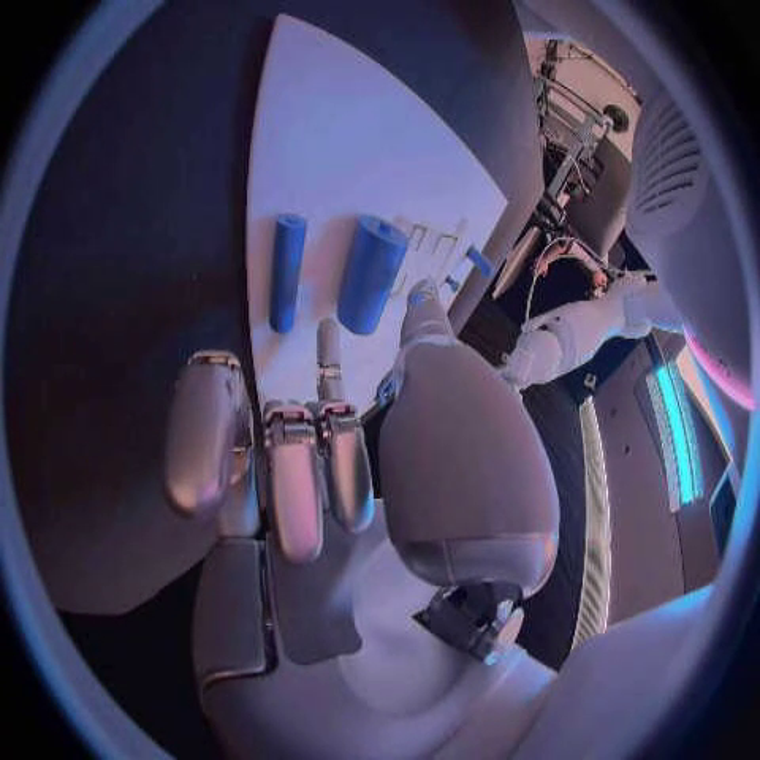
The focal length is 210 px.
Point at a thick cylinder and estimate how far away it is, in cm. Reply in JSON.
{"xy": [372, 274], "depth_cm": 12.3}
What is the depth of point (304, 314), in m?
0.140
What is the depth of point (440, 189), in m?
0.149
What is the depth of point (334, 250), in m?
0.123
